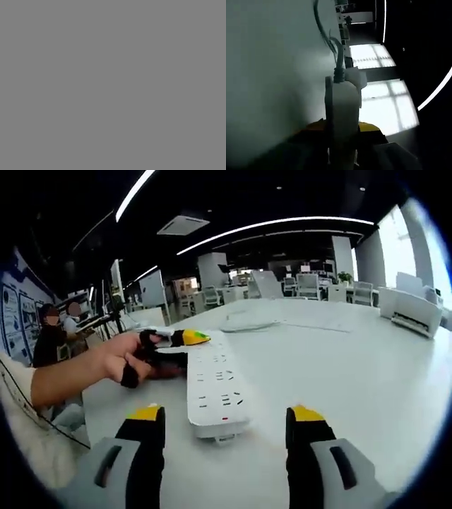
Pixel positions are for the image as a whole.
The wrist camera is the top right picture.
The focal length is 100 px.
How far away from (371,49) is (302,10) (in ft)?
15.000

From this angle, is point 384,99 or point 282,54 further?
point 384,99

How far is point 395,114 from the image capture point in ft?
7.525

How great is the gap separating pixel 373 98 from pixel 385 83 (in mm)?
748

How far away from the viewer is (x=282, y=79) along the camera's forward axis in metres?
0.069

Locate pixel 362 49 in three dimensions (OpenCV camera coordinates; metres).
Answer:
(1.143, -1.696, 4.188)

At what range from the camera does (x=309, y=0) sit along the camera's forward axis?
0.117 meters

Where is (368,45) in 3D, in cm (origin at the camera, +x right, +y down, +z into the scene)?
(147.0, -193.1, 429.0)

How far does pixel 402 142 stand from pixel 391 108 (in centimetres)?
112.0

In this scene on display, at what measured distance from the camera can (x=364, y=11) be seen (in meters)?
4.070

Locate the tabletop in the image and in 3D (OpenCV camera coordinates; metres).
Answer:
(262, 67), at (-0.050, -0.010, 0.046)

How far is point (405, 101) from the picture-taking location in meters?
2.415

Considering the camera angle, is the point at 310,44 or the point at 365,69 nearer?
the point at 310,44

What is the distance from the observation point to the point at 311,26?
0.453 feet

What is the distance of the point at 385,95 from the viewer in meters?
2.691

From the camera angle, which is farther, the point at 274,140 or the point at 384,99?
the point at 384,99

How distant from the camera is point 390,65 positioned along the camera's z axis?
3.360 metres

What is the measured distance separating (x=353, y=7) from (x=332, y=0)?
17.973 feet
